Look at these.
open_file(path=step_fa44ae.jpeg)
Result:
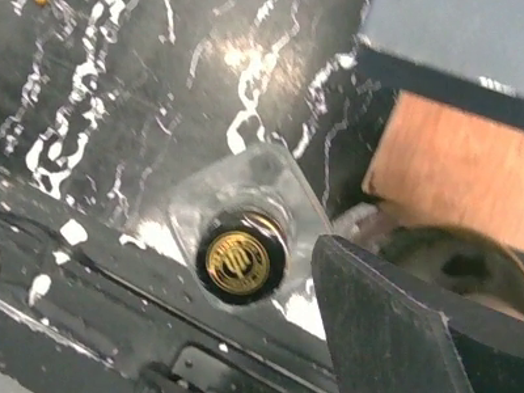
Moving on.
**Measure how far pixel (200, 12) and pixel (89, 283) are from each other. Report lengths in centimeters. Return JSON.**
{"estimate_cm": 24}

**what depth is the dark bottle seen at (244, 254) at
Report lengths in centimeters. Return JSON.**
{"estimate_cm": 17}

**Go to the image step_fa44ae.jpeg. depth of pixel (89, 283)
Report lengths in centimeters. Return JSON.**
{"estimate_cm": 46}

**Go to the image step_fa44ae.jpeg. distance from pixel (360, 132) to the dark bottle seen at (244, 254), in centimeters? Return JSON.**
{"estimate_cm": 29}

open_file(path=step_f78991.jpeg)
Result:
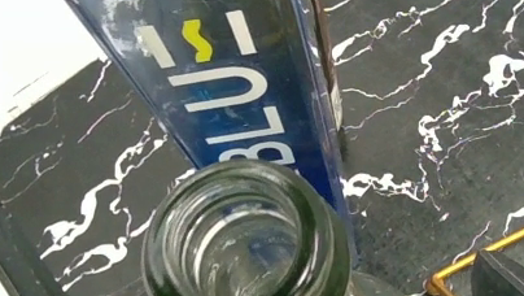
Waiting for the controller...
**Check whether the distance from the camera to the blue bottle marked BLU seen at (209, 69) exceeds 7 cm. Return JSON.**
{"estimate": true}

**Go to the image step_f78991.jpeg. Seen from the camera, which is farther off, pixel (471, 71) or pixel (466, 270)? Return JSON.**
{"estimate": "pixel (471, 71)"}

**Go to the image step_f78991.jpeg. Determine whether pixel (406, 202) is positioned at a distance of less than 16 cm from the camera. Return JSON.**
{"estimate": false}

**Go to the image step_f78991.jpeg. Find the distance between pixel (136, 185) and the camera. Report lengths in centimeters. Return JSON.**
{"estimate_cm": 45}

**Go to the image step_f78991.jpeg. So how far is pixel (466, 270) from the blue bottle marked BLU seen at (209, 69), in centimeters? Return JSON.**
{"estimate_cm": 26}

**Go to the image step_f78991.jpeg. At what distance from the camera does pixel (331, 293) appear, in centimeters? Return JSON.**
{"estimate_cm": 8}

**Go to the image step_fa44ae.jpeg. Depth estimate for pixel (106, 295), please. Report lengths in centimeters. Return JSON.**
{"estimate_cm": 46}

